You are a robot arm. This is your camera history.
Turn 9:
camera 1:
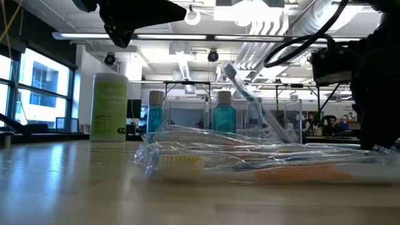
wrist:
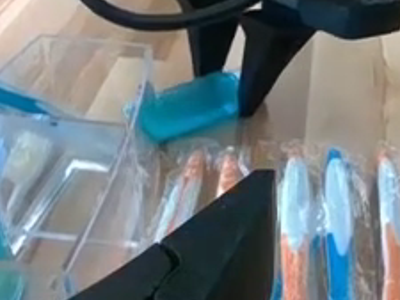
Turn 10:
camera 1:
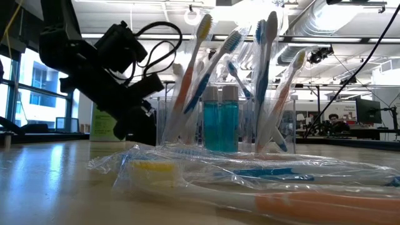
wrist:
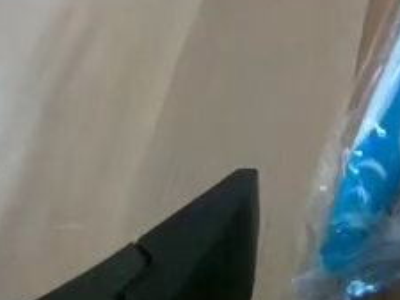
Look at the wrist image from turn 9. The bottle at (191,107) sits 342 millimetres from the camera.
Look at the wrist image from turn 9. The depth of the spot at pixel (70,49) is 421 millimetres.
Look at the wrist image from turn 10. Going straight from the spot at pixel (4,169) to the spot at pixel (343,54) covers 85 millimetres.
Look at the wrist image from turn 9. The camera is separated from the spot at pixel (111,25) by 442 millimetres.
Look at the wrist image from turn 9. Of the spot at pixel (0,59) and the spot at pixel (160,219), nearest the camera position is the spot at pixel (160,219).
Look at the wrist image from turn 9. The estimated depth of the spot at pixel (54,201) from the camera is 312 millimetres.
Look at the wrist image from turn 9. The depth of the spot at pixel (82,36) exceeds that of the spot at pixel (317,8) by 160 millimetres.
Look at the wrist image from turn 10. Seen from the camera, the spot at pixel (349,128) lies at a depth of 121 millimetres.
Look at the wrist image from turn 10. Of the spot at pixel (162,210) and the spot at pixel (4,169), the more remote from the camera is the spot at pixel (4,169).
